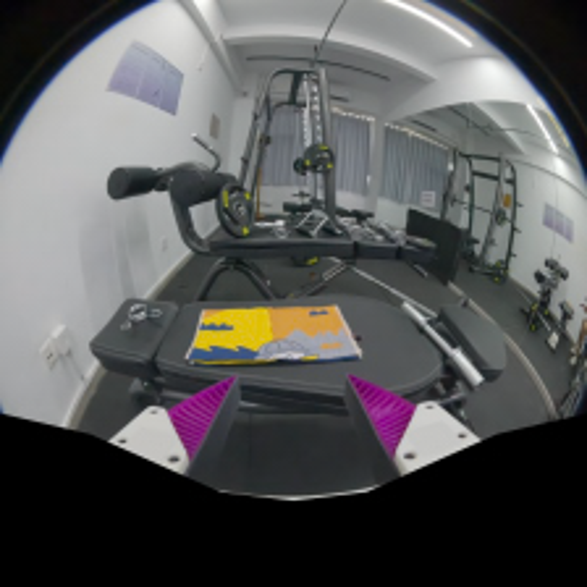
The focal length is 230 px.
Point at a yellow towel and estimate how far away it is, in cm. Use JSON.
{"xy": [271, 331], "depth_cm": 51.7}
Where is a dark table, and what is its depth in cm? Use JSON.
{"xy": [158, 355], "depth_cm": 42.7}
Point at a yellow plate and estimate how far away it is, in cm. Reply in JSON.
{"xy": [231, 203], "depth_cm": 91.9}
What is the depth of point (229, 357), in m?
0.430
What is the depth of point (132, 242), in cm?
117.0
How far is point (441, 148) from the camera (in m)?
3.918
